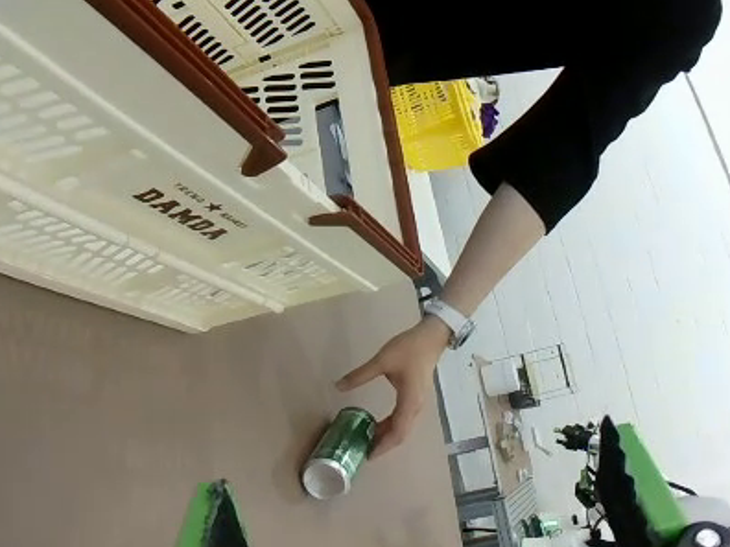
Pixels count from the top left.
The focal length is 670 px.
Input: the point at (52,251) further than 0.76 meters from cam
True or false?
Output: false
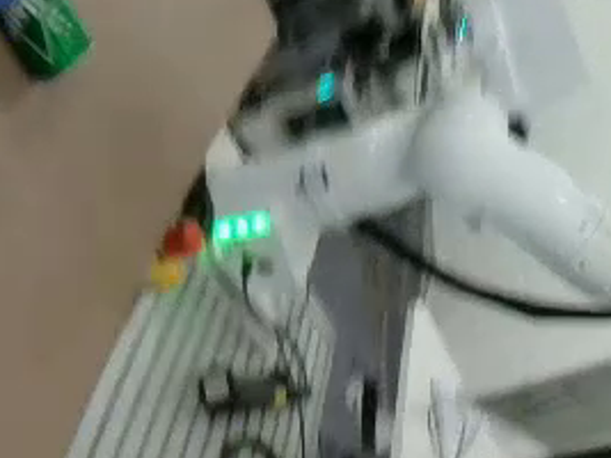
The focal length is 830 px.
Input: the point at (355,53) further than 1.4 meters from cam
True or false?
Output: true
